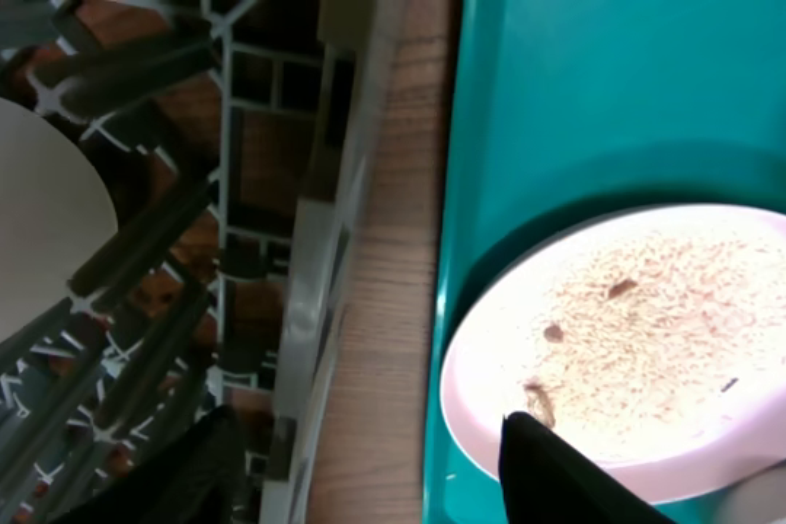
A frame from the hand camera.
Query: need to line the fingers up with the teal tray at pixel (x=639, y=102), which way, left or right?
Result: right
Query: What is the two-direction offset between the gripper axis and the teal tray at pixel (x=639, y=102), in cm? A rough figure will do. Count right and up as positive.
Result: (10, 5)
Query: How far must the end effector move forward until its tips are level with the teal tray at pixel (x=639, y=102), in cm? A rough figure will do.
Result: 11
